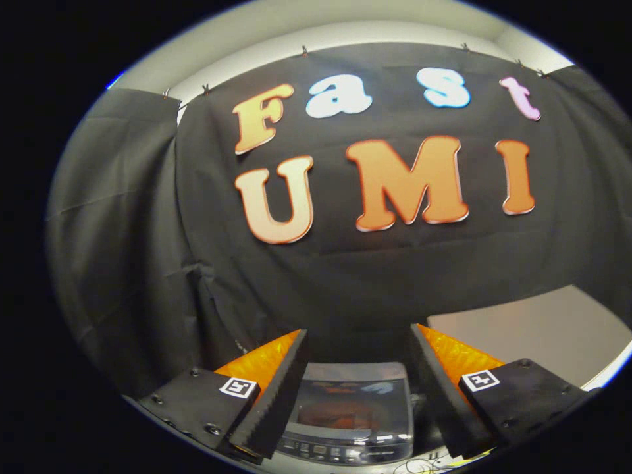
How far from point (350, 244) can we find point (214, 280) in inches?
23.39

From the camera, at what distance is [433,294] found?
0.622 meters

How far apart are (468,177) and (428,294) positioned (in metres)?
0.473

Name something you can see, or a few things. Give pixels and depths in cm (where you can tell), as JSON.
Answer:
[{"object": "black cloth wall", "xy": [357, 277], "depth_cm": 69.4}, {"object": "small washing machine", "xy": [351, 411]}, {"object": "pale desk", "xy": [542, 326]}]

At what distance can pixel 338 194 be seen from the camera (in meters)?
0.649

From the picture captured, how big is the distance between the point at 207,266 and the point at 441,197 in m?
0.922

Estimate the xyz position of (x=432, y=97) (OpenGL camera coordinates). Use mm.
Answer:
(362, 563, -483)

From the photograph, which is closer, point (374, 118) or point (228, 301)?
point (374, 118)

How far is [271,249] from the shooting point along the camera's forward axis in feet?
2.559

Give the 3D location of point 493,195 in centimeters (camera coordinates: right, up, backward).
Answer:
(55.3, 16.2, -48.6)

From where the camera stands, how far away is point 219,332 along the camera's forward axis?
0.803 meters

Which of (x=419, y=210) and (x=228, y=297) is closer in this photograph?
(x=419, y=210)

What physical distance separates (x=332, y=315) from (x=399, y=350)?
338 millimetres

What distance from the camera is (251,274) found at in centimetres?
85.0

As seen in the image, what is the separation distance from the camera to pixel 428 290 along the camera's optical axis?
0.625 meters

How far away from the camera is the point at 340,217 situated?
2.177ft

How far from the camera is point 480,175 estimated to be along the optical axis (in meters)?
0.488
